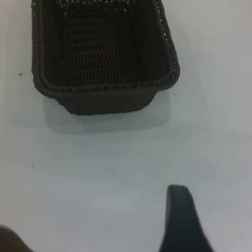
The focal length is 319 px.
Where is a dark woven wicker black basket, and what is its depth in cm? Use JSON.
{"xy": [108, 86], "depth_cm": 41.0}
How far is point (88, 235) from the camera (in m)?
0.421
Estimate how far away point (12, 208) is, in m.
0.433
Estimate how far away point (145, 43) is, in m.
0.534
